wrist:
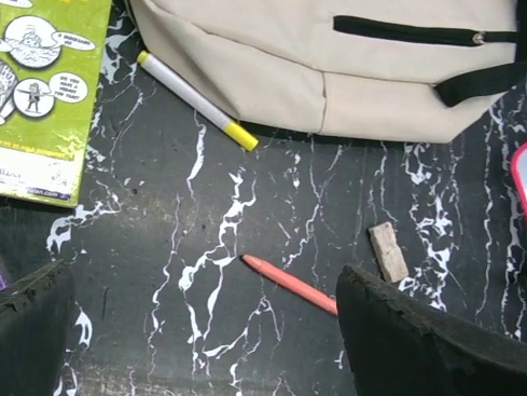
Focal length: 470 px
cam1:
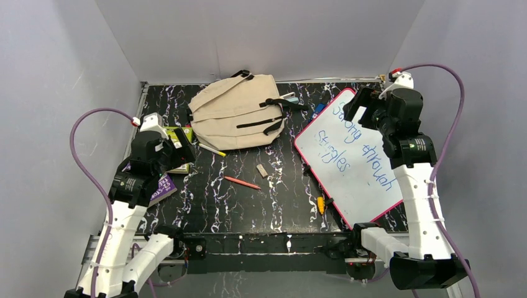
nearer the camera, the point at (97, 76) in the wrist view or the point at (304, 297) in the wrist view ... the point at (97, 76) in the wrist view
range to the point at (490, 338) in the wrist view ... 4 in
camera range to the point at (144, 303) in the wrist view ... 14 in
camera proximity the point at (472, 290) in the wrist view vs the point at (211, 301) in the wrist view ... the point at (211, 301) in the wrist view
